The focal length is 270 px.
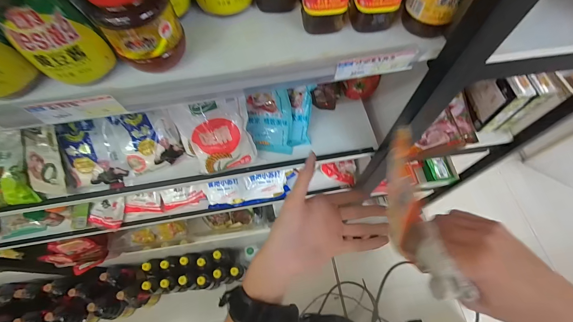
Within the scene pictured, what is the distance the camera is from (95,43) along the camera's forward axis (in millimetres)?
304

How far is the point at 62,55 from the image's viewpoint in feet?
0.939

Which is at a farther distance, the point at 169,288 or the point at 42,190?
the point at 169,288

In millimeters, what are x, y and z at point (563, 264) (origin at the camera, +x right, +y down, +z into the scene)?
(1511, 566, 1461)

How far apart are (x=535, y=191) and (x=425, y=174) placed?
50.81 inches

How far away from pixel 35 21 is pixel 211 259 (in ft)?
4.058

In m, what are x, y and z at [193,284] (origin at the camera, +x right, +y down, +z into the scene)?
(-0.451, 0.599, 1.299)

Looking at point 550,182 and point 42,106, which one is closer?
point 42,106

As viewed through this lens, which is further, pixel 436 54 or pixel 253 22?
pixel 253 22

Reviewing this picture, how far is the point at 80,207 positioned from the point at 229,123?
0.589 meters

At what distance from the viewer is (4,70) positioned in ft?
0.961

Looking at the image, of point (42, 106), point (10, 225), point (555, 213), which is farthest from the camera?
point (555, 213)

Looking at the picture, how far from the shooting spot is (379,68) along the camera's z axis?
0.372 metres

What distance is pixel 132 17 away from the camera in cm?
29.1

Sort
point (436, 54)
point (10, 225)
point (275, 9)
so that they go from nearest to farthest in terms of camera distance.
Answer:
point (436, 54) → point (275, 9) → point (10, 225)

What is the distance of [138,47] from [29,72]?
0.136 m

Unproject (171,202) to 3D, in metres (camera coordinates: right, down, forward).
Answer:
(-0.345, 0.125, 0.805)

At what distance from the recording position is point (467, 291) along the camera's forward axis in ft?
0.814

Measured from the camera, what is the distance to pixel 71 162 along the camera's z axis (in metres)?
0.541

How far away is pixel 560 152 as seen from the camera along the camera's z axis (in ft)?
5.366

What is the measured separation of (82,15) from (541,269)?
1.716ft

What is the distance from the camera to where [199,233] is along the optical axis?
1143 millimetres

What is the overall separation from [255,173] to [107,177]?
0.357 meters
